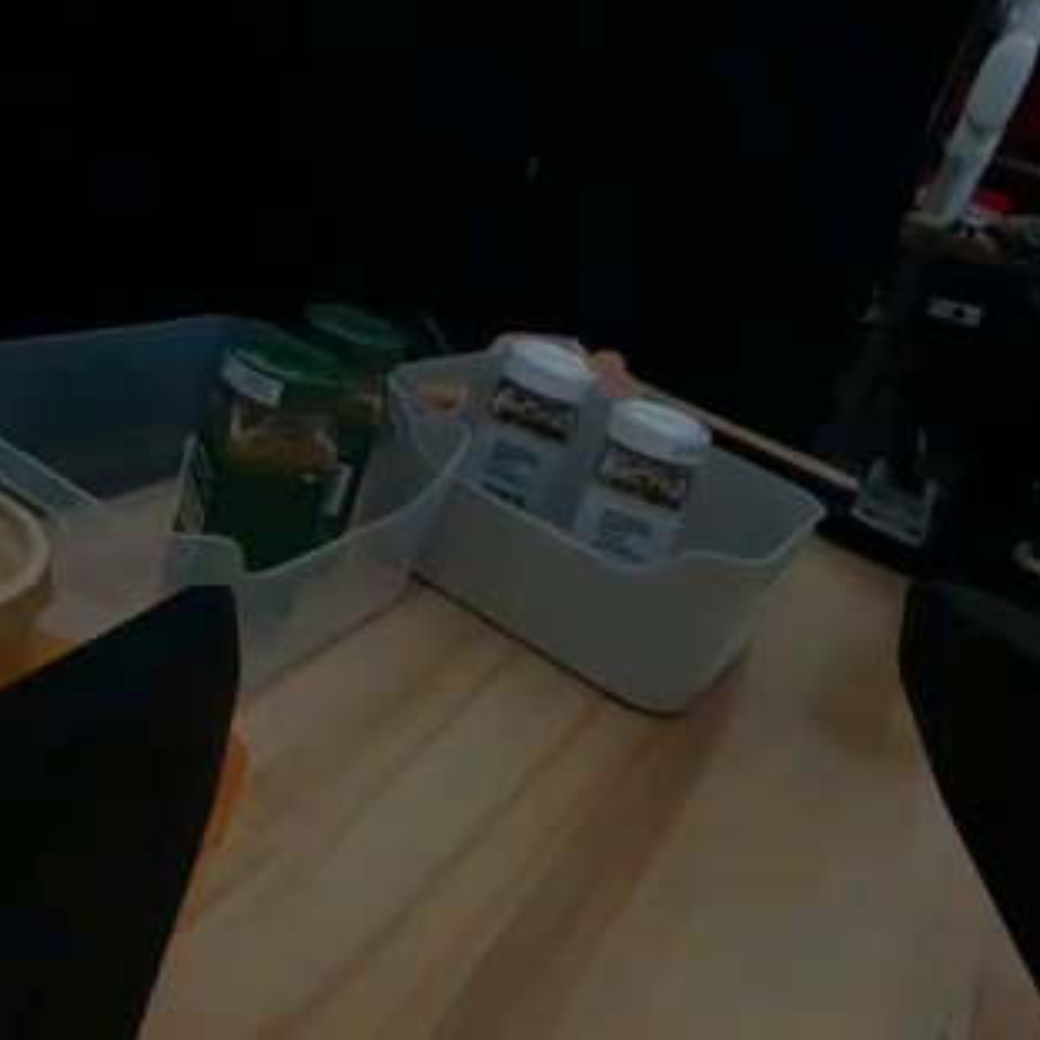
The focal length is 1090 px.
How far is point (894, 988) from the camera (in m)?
0.35
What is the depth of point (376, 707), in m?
0.40
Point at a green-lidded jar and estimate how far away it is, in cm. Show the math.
Location: (259, 473)
Opposite edges: (193, 440), (334, 465)
Apparent size = sqrt((334 - 193)**2 + (465 - 440)**2) = 143 px
Real size ~ 5.2 cm
Distance = focal length * real size / apparent size = 1090 * 5.2 / 143 = 39.6 cm
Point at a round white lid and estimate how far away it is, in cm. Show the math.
Location: (647, 426)
Opposite edges: (614, 417), (706, 447)
Apparent size = sqrt((706 - 614)**2 + (447 - 417)**2) = 97 px
Real size ~ 4.0 cm
Distance = focal length * real size / apparent size = 1090 * 4.0 / 97 = 44.9 cm
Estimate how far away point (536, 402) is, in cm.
48.7
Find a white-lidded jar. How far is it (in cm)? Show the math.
Location: (630, 509)
Opposite edges: (616, 557), (668, 409)
Apparent size = sqrt((668 - 616)**2 + (557 - 409)**2) = 157 px
Real size ~ 6.6 cm
Distance = focal length * real size / apparent size = 1090 * 6.6 / 157 = 45.8 cm
